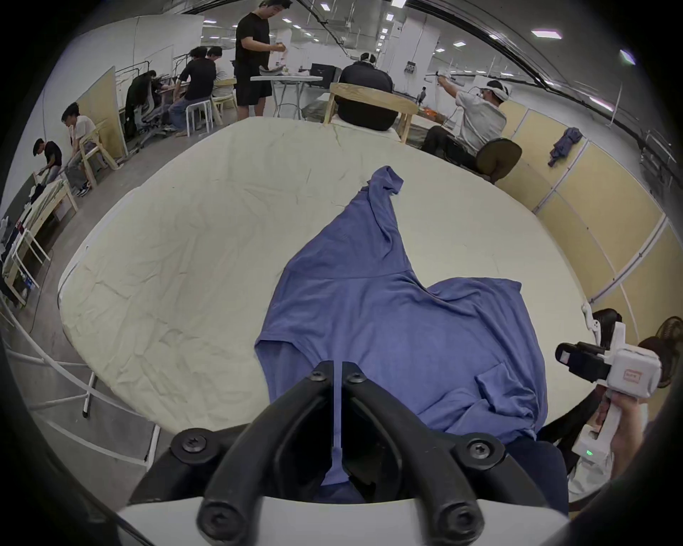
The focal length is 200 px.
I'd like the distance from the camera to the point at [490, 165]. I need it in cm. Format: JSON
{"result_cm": 112.9}
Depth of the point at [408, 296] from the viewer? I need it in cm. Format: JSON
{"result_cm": 30.9}
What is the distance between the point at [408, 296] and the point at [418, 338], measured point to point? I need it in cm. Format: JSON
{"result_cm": 7.0}
